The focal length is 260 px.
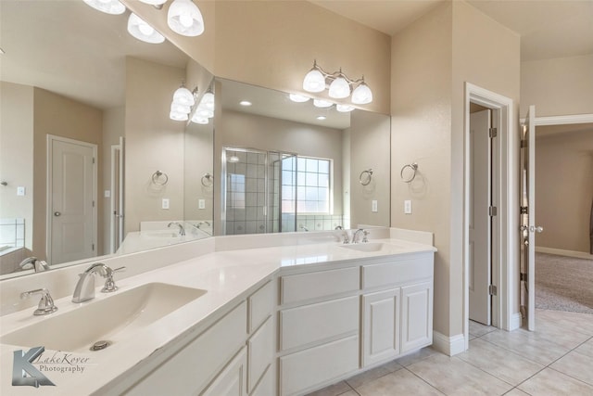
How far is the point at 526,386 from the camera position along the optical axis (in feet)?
5.49

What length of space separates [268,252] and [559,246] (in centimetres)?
717

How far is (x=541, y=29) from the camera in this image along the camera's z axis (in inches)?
94.5

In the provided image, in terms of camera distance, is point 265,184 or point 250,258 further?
point 265,184

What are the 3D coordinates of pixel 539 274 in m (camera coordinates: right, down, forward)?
(3.96, 1.24, 4.23)

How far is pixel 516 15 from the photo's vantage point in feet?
7.31

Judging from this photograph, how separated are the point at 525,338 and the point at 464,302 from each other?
31.2 inches

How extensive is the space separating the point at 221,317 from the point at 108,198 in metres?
0.72

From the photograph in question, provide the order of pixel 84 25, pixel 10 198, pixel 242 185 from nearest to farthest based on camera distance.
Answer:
1. pixel 10 198
2. pixel 84 25
3. pixel 242 185

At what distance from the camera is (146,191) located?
137 centimetres

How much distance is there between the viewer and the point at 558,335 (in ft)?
7.63

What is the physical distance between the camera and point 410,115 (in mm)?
2365

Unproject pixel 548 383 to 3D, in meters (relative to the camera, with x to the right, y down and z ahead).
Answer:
(1.65, 1.21, 1.70)

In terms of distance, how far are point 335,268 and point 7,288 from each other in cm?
141

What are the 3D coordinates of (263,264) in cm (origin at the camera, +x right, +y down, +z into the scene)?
(-19, 38, 149)

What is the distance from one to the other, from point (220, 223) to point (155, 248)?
0.54 metres

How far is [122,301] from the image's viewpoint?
1021 millimetres

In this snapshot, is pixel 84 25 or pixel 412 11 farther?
pixel 412 11

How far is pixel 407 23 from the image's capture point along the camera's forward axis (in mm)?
2395

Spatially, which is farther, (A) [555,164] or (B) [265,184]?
(A) [555,164]

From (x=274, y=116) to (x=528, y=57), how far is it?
3.00m

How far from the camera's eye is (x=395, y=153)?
8.26ft

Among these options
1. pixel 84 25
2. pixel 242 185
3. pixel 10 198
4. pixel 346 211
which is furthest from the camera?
pixel 346 211
